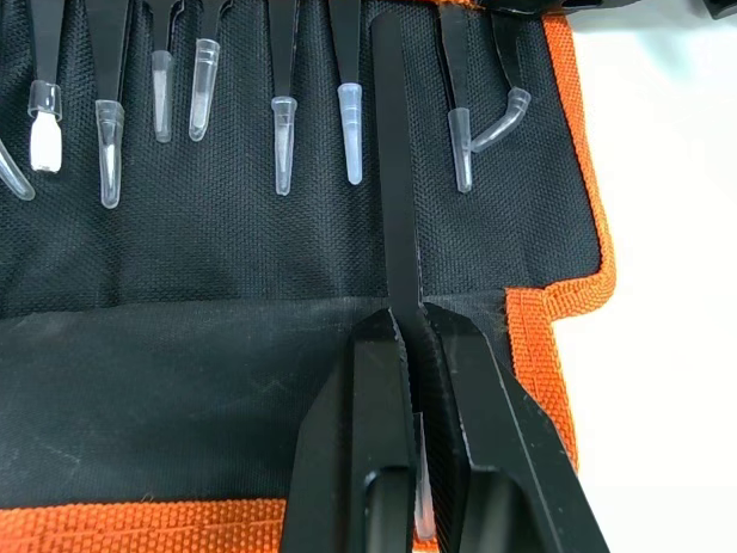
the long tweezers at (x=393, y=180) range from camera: 5 inches.
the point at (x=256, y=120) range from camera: 5 inches.
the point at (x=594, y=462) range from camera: 5 inches.
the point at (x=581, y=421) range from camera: 5 inches.
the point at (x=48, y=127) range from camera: 4 inches.
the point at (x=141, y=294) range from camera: 4 inches.
